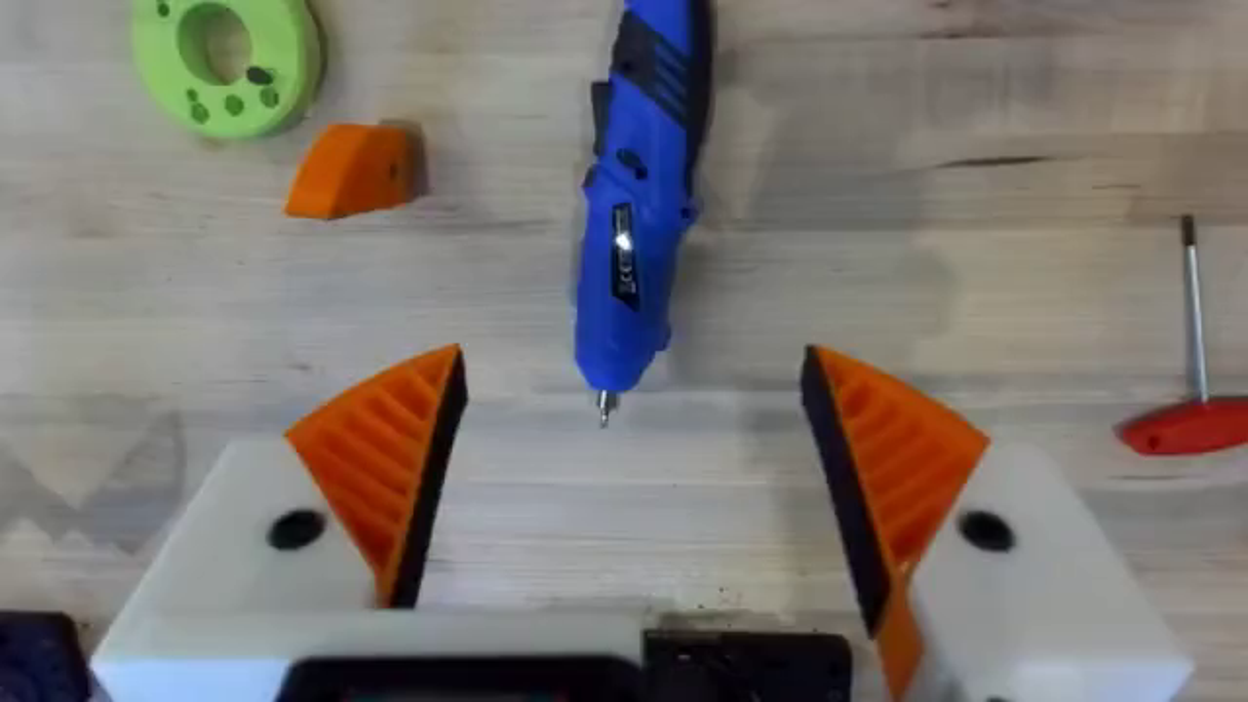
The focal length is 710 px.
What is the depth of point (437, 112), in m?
0.367
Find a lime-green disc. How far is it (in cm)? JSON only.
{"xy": [227, 65], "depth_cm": 36.5}
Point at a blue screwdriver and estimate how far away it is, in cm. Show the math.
Location: (634, 217)
Edge pixels: (586, 205), (694, 214)
Apparent size = √((694 - 586)² + (214 - 205)²) = 108 px
Physical size ≈ 5.2 cm
Distance = focal length × physical size / apparent size = 710 × 5.2 / 108 = 34.2 cm
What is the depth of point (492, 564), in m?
0.436
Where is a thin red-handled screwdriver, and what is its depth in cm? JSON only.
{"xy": [1194, 371], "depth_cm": 37.6}
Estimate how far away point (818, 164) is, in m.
0.361
